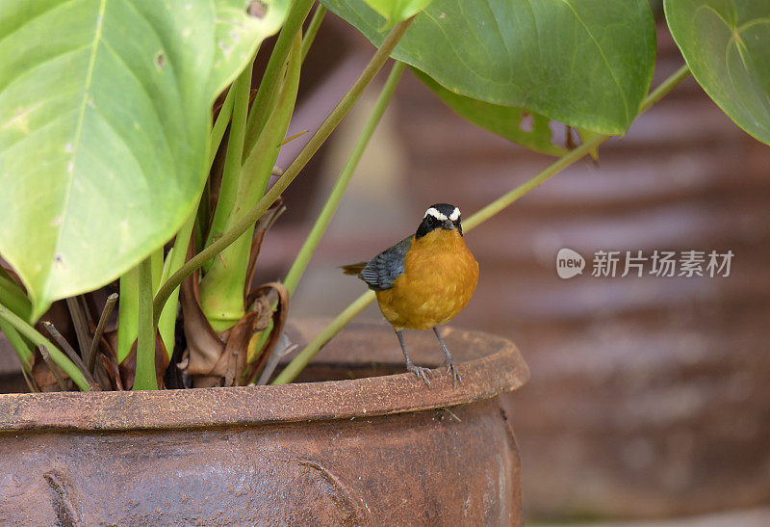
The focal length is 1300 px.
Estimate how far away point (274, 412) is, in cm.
60.7
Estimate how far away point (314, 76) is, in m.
1.091
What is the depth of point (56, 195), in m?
0.515
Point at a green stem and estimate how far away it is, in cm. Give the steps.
Location: (466, 227)
Endpoints: (275, 378), (685, 68)
Size in the image = sqrt((685 - 275)^2 + (378 - 68)^2) = 514 px
True size ≈ 29.0 cm
Depth = focal length * true size / size in the image = 1300 * 29.0 / 514 = 73.3 cm
